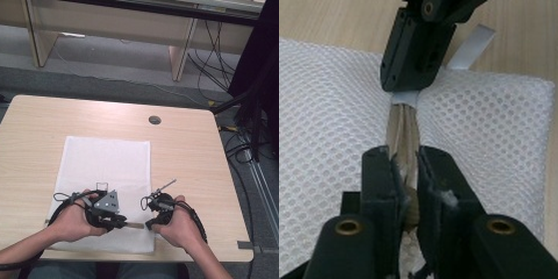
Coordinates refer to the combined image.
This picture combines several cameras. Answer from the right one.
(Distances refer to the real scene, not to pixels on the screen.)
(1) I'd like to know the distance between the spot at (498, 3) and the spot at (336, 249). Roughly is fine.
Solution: 21 cm
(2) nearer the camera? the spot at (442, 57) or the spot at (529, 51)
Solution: The spot at (442, 57)
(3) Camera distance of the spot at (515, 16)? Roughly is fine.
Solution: 23 cm
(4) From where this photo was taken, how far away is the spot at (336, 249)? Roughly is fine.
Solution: 6 cm
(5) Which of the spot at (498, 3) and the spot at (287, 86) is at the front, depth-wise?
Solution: The spot at (287, 86)
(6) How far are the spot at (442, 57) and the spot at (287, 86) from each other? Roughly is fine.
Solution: 8 cm
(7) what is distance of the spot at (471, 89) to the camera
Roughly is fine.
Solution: 17 cm
